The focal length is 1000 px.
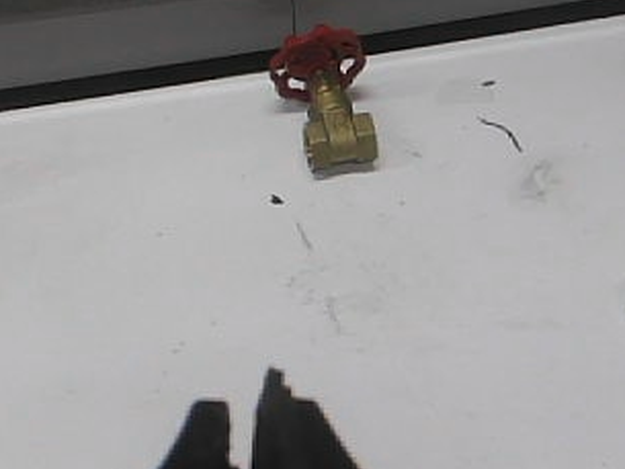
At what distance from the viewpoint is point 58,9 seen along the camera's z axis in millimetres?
525

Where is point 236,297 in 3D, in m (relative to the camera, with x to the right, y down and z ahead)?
(-0.034, 0.028, 0.445)

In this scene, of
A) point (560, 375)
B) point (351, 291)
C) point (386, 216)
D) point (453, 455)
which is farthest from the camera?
point (386, 216)

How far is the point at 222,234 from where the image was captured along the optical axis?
475mm

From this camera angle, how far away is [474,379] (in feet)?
1.335

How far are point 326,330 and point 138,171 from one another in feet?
0.483

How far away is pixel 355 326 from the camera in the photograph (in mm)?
430

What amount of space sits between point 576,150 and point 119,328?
244 mm

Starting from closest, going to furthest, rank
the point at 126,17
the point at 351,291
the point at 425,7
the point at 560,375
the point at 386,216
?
the point at 560,375 < the point at 351,291 < the point at 386,216 < the point at 126,17 < the point at 425,7

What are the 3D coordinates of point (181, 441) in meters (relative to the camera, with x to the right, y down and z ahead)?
(-0.015, 0.024, 0.114)

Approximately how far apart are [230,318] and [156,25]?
193 mm

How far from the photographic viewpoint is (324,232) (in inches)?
18.66

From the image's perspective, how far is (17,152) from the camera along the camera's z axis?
52.8 centimetres

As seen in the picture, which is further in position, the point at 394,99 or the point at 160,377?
the point at 394,99

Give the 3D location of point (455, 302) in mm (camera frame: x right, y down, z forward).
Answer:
(62, 29, 438)

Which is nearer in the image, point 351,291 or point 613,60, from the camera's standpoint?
point 351,291

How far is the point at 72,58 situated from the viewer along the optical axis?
0.551m

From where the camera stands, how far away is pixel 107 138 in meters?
0.534

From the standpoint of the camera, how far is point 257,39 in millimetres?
567

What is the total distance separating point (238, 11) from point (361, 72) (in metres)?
0.078

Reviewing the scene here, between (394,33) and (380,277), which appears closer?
(380,277)

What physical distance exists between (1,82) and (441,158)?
247mm

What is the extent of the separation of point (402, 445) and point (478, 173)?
6.63 inches
